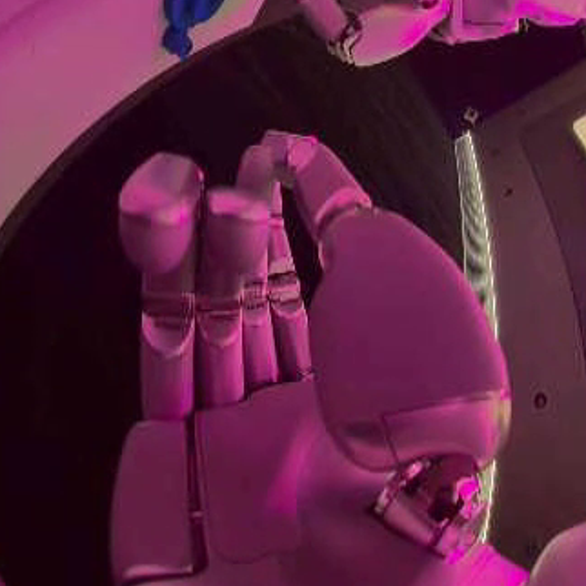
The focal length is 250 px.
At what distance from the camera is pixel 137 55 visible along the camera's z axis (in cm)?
12.7

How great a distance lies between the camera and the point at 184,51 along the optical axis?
0.147 metres

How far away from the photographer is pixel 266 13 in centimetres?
25.1

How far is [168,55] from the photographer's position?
0.159 m

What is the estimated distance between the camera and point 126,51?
114 mm

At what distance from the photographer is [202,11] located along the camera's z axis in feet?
0.401
